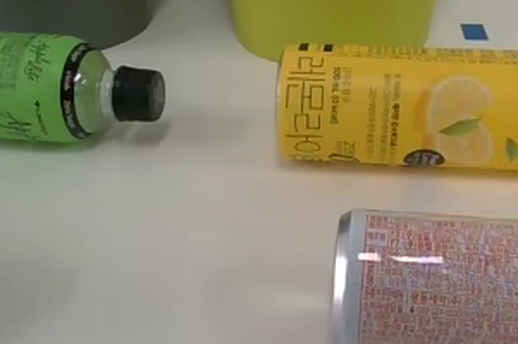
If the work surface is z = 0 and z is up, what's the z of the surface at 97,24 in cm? approximately 2.1 cm
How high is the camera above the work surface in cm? approximately 19.8 cm
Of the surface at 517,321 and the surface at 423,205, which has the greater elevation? the surface at 517,321
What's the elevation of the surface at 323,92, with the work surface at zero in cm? approximately 5.1 cm
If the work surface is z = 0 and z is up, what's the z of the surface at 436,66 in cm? approximately 6.1 cm
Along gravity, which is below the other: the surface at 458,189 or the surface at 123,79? the surface at 458,189
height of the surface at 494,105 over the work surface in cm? approximately 4.8 cm
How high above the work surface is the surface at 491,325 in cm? approximately 3.2 cm
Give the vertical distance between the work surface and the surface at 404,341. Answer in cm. approximately 2.1 cm
